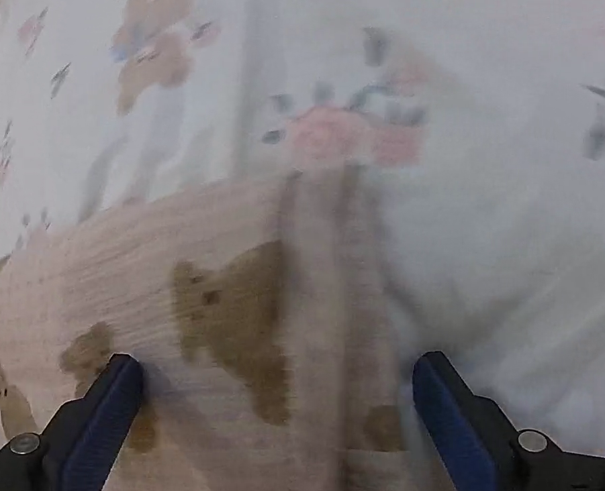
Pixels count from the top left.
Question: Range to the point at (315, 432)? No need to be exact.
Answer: Somewhere near 101mm.

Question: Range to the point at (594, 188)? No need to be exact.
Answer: Somewhere near 82mm.

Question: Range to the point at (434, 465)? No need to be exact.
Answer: Somewhere near 94mm.

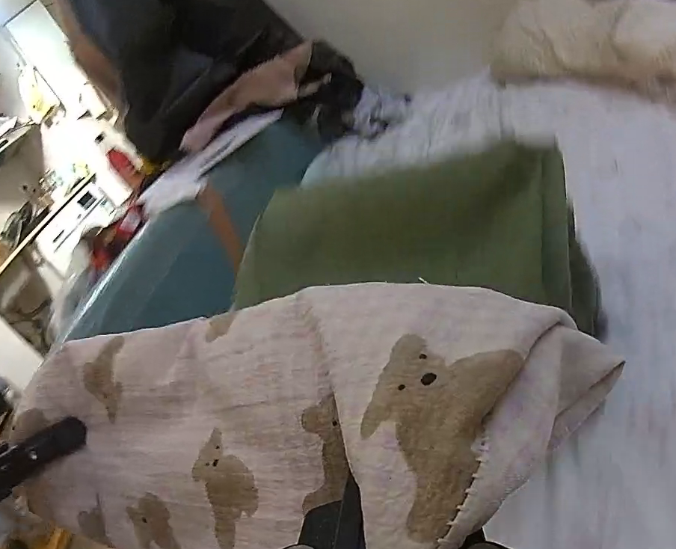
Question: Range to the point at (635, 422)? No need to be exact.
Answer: Somewhere near 281mm.

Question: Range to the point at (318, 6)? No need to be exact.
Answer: Somewhere near 1175mm.

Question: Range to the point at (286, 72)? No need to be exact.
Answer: Somewhere near 970mm.

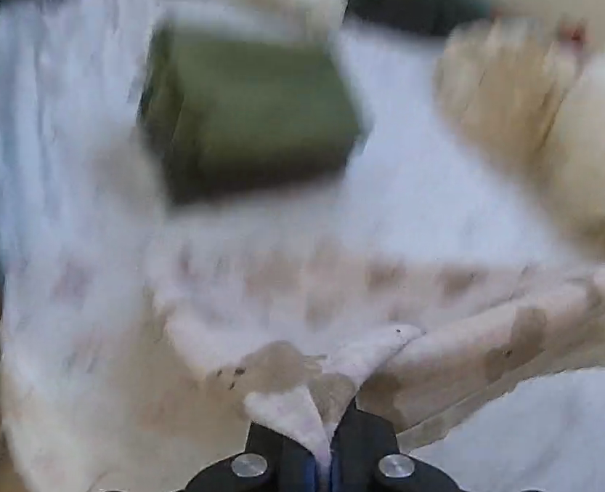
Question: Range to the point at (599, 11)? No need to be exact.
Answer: Somewhere near 940mm.

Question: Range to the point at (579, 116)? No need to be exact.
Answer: Somewhere near 724mm.

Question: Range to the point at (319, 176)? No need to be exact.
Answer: Somewhere near 686mm.

